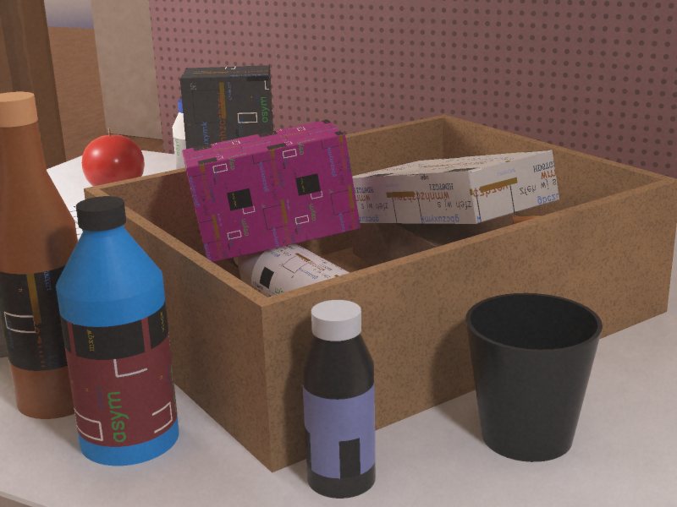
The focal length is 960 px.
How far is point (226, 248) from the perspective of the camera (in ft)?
2.512

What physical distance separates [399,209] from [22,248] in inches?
12.01

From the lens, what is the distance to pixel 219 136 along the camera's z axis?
1.080 m

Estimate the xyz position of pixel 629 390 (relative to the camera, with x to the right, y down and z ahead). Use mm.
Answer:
(216, 102, 710)

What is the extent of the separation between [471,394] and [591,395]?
0.088 meters

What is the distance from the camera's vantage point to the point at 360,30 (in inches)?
51.62

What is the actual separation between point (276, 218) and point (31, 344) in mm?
212

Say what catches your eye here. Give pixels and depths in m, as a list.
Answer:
- bottle (338, 403): 0.573 m
- box (272, 189): 0.758 m

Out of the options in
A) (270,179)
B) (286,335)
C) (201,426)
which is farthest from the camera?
(270,179)

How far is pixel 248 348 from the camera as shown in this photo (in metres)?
0.611

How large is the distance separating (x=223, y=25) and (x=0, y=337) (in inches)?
29.69

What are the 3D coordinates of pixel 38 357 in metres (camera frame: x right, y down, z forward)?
(-0.212, 0.073, 0.677)

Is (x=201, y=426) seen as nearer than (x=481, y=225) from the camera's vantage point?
Yes

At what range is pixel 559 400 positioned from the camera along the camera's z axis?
0.606 metres

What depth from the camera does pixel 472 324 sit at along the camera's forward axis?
2.095 feet

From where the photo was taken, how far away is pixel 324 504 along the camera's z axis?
593 millimetres

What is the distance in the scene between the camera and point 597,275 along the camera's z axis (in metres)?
0.762
